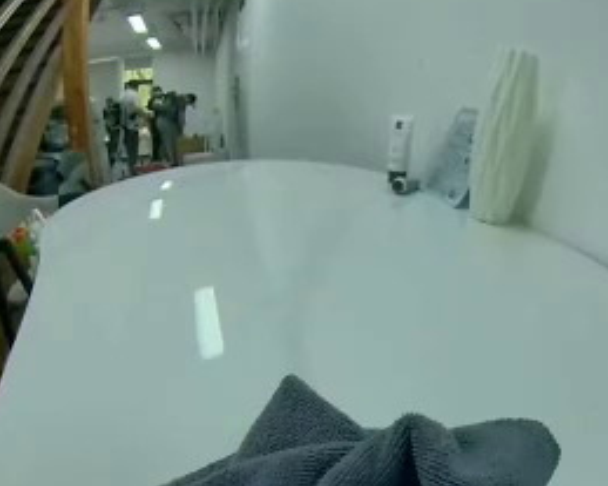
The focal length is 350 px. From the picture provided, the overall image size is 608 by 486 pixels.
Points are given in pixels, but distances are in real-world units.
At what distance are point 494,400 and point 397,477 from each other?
0.092 meters

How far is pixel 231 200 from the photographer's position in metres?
0.534

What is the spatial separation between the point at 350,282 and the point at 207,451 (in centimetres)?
16.7

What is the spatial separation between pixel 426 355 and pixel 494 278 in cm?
13.1

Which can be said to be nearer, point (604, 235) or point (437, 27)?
point (604, 235)

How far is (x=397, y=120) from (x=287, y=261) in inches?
15.02

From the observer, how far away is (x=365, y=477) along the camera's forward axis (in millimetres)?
92

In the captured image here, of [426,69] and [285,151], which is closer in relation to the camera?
[426,69]

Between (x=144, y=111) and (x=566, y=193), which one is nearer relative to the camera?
(x=566, y=193)

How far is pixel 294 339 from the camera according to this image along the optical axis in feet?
0.712

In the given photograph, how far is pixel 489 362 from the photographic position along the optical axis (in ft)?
0.574

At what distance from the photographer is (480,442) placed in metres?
0.086

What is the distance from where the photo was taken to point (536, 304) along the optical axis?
230 mm

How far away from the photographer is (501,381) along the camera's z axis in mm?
159

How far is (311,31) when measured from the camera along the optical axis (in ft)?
4.342

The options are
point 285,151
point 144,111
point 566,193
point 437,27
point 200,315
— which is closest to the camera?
point 200,315

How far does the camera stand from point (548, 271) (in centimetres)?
28.1

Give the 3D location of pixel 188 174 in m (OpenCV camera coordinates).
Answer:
(-0.227, -0.135, 0.755)

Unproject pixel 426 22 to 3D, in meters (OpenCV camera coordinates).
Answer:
(0.189, -0.417, 0.613)

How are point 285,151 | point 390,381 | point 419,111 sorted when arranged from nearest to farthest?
point 390,381 < point 419,111 < point 285,151

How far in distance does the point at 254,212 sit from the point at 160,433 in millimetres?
337

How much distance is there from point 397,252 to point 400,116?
13.61 inches

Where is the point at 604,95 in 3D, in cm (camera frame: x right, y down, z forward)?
(29.4, -18.2, 28.8)
